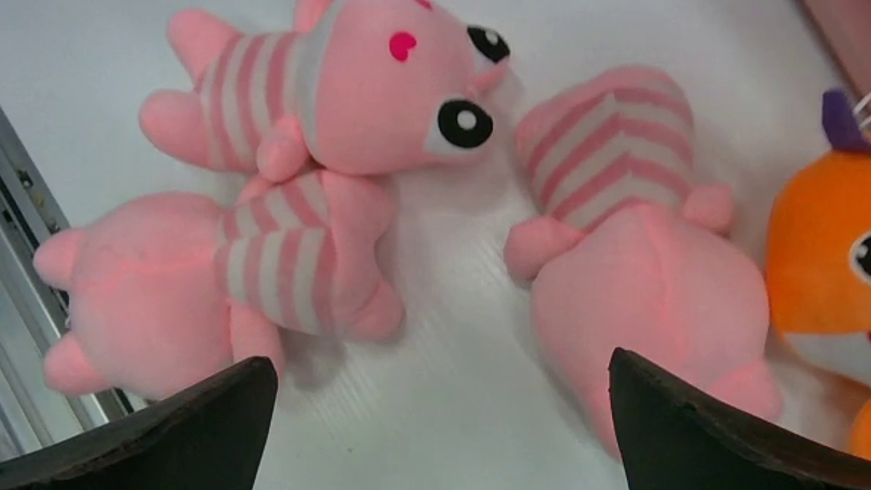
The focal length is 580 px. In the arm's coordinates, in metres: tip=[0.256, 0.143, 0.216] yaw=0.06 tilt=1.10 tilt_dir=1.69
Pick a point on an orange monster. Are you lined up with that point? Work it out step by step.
Orange monster: pixel (848, 228)
Going straight down, the gripper lands at: (496, 398)
Gap right in the image ≈ 0.157 m
Gap up in the image ≈ 0.063 m
Image right, in the arm's axes = (cos(yaw), sin(yaw)) = (cos(0.06), sin(0.06)) = (0.998, 0.060)
Image up, in the arm's axes = (-sin(yaw), cos(yaw)) = (-0.060, 0.998)
Move = gap right × image right + gap up × image up = 0.157 × (0.998, 0.060) + 0.063 × (-0.060, 0.998) = (0.153, 0.072) m
New position = tip + move = (0.256, 0.143) + (0.153, 0.072) = (0.409, 0.215) m
Distance to move = √(0.153² + 0.072²) = 0.169 m
Lined up (within 0.02 m)? 0.169 ≥ 0.02, so no
